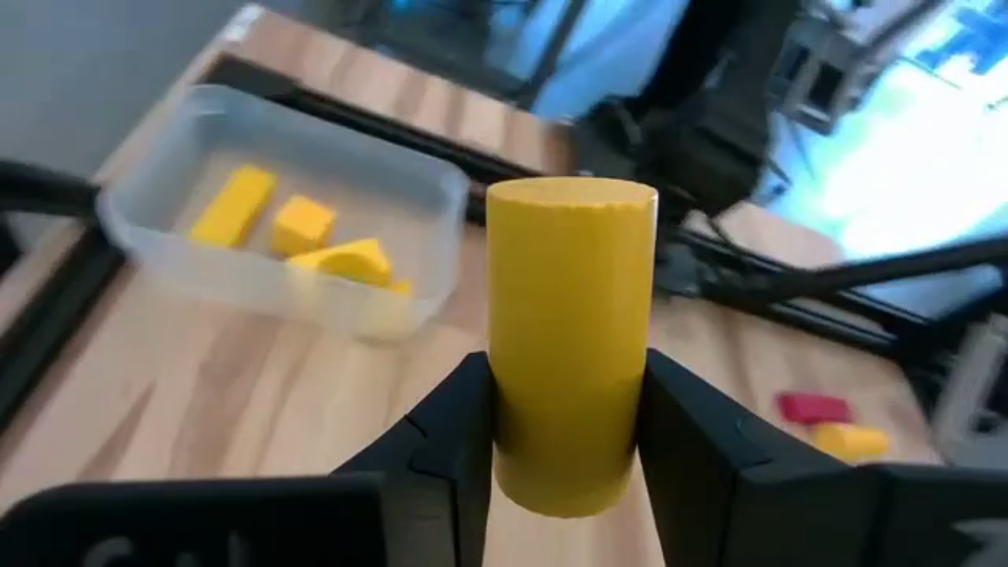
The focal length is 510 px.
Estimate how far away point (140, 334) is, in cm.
28.5
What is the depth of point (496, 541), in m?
0.298
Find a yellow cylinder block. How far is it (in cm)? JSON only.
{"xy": [569, 222], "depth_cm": 7.5}
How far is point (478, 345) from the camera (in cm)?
37.0
